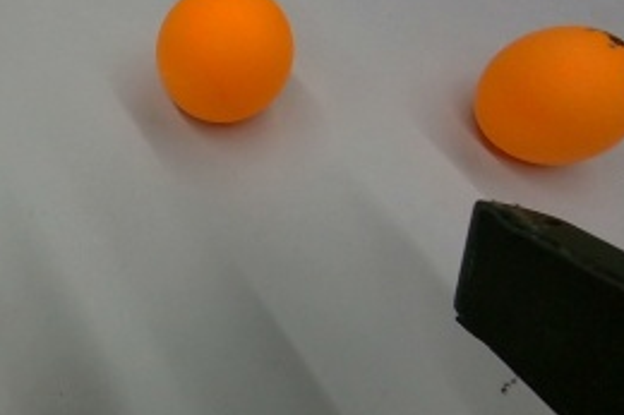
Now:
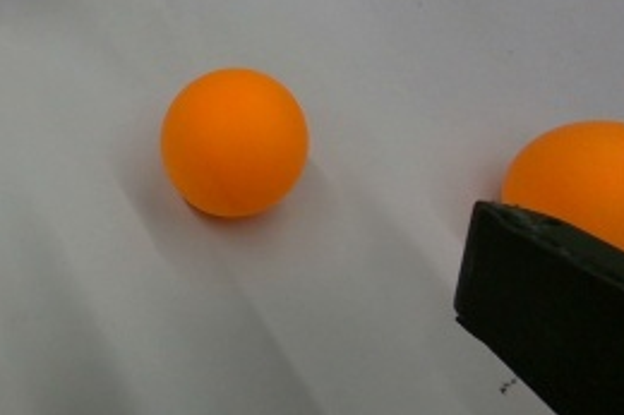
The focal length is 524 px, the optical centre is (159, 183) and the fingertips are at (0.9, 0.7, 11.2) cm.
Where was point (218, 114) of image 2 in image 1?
[211, 22]
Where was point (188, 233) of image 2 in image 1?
[182, 141]
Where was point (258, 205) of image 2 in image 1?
[247, 108]
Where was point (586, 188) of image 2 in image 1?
[548, 81]
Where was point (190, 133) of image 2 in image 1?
[185, 40]
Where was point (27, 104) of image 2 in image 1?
[29, 32]
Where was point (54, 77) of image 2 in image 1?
[53, 9]
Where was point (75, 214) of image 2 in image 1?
[76, 125]
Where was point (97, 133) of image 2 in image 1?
[95, 55]
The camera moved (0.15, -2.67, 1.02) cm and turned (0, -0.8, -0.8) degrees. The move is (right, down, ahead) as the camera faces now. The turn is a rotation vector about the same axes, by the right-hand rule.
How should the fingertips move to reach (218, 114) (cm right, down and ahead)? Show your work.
In image 1: (211, 22)
Lens distortion: small
Without the rotation = (211, 22) rotated by (0, 0.8, 0.8) degrees = (221, 23)
Shift in y = 23 - 114 = -91 px
Pixels from centre = 23 - 183 = -160 px
Depth = (focal length × move down - pixels from centre × move ahead) / shift = (524 × (-2.67) - (-160) × 1.02) / (-91) = (-1399.08 - (-163.2)) / (-91) = -1235.88 / (-91) = 13.6 cm
Right of the camera = (x - centre x) × depth / focal length = (218 - 159) × 13.6 / 524 = 1.5 cm
Down from the camera = (y - centre y) × depth / focal length = (114 - 183) × 13.6 / 524 = -1.8 cm
From the fingertips = (right, down, depth) - fingertips = (1.5, -1.8, 13.6) - (0.9, 0.7, 11.2) = (0.6, -2.5, 2.4) cm
Would closing now pinch that exact spot? no
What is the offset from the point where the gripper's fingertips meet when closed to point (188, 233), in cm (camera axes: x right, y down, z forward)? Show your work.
In image 1: (182, 141)
Lens distortion: small
Without the rotation = (182, 141) rotated by (0, 0.8, 0.8) degrees = (190, 141)
Shift in y = 141 - 233 = -92 px
Pixels from centre = 141 - 183 = -42 px
Depth = (focal length × move down - pixels from centre × move ahead) / shift = (524 × (-2.67) - (-42) × 1.02) / (-92) = (-1399.08 - (-42.84)) / (-92) = -1356.24 / (-92) = 14.7 cm
Right of the camera = (x - centre x) × depth / focal length = (188 - 159) × 14.7 / 524 = 0.8 cm
Down from the camera = (y - centre y) × depth / focal length = (233 - 183) × 14.7 / 524 = 1.4 cm
From the fingertips = (right, down, depth) - fingertips = (0.8, 1.4, 14.7) - (0.9, 0.7, 11.2) = (-0.1, 0.7, 3.5) cm
Would closing now pinch that exact spot? no
